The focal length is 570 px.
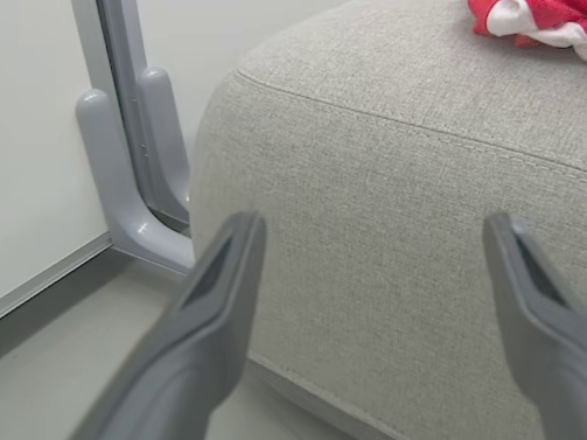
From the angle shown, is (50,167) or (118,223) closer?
(50,167)

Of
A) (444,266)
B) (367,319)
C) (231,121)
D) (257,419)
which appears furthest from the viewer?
(257,419)

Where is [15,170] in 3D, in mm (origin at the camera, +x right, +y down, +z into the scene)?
(-257, -48, 582)

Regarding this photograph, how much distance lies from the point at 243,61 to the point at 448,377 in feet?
0.84

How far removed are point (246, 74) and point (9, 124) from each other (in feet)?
0.91

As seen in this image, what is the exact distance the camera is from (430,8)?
39.7 centimetres

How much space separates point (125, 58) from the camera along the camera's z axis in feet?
2.10

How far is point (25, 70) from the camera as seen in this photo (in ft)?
1.82

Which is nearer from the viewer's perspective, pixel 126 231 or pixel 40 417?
pixel 40 417

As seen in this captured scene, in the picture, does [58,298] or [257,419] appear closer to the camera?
[257,419]

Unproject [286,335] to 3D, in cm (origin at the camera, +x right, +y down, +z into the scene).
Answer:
(-0.3, 8.1, 41.6)

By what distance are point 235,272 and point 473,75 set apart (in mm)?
262

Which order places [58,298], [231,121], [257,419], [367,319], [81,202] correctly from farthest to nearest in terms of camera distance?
[58,298] > [81,202] > [257,419] > [231,121] > [367,319]

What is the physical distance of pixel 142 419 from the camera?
0.235 ft

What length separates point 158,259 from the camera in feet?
2.21

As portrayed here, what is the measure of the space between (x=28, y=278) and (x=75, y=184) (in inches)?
4.10

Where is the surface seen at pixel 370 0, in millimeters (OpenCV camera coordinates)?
(62, -178, 449)

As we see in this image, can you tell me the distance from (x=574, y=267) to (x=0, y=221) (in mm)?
524

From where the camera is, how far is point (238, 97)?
0.39m

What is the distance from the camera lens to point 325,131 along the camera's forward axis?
1.100 ft

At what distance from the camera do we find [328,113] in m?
0.34

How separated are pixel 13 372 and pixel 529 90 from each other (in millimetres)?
584

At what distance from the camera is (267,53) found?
15.96 inches
